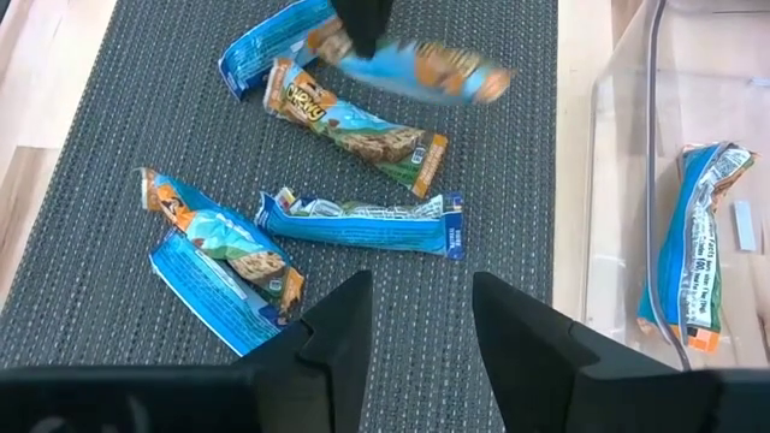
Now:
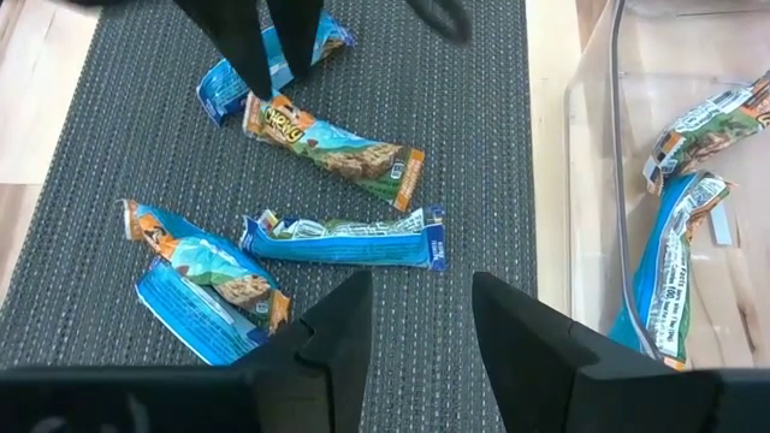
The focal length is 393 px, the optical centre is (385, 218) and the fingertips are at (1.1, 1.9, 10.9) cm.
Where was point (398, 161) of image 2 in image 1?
[420, 146]
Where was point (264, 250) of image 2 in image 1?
[279, 228]
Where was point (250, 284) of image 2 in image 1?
[265, 260]
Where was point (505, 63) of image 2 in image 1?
[534, 52]
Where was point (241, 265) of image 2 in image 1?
[256, 241]
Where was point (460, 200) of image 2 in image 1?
[479, 189]
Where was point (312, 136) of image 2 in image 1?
[333, 116]
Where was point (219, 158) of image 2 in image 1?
[238, 132]
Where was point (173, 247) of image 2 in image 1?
[190, 219]
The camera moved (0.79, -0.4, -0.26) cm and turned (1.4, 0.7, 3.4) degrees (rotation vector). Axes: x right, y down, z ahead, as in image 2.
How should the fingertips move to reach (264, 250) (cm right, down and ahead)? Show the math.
Match in image 1: (279, 228)
Lens distortion: small
With the camera's turn undone = (279, 228) rotated by (-1.4, -0.7, -3.4) degrees = (275, 244)
Parallax in x = 275 − 264 = 11 px
Pixels from centre = 275 − 385 = -110 px
Depth = (focal length × move right − pixels from centre × move ahead) / parallax = (393 × 0.79 − (-110) × (-0.26)) / 11 = (310.47 − 28.6) / 11 = 281.87 / 11 = 25.6 cm
Right of the camera = (x − centre x) × depth / focal length = (264 − 385) × 25.6 / 393 = -7.9 cm
Down from the camera = (y − centre y) × depth / focal length = (250 − 218) × 25.6 / 393 = 2.1 cm
Offset = (right, down, depth) − fingertips = (-7.9, 2.1, 25.6) − (1.1, 1.9, 10.9) = (-9.0, 0.2, 14.7) cm
Between the fingers? no
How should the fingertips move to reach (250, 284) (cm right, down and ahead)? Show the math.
Match in image 1: (265, 260)
Lens distortion: small
With the camera's turn undone = (265, 260) rotated by (-1.4, -0.7, -3.4) degrees = (262, 277)
Parallax in x = 262 − 250 = 12 px
Pixels from centre = 262 − 385 = -123 px
Depth = (focal length × move right − pixels from centre × move ahead) / parallax = (393 × 0.79 − (-123) × (-0.26)) / 12 = (310.47 − 31.98) / 12 = 278.49 / 12 = 23.2 cm
Right of the camera = (x − centre x) × depth / focal length = (250 − 385) × 23.2 / 393 = -8.0 cm
Down from the camera = (y − centre y) × depth / focal length = (284 − 218) × 23.2 / 393 = 3.9 cm
Offset = (right, down, depth) − fingertips = (-8.0, 3.9, 23.2) − (1.1, 1.9, 10.9) = (-9.1, 2.0, 12.3) cm
Between the fingers? no
